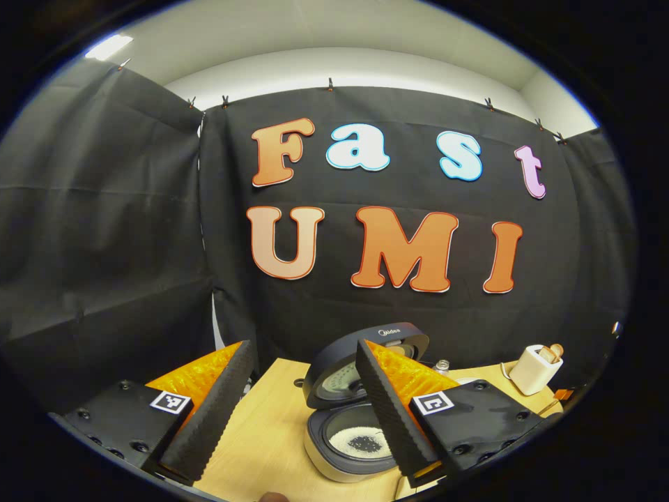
<question>Is the point at (391, 213) in excess of 30 cm from the lens? Yes or no?</question>
<answer>Yes.</answer>
<question>Is the point at (400, 376) in excess of 20 cm from the lens? Yes or no?</question>
<answer>No.</answer>
<question>Is the point at (323, 403) in excess of 58 cm from the lens? Yes or no?</question>
<answer>No.</answer>
<question>Is the point at (374, 138) in excess of 120 cm from the lens? Yes or no?</question>
<answer>No.</answer>
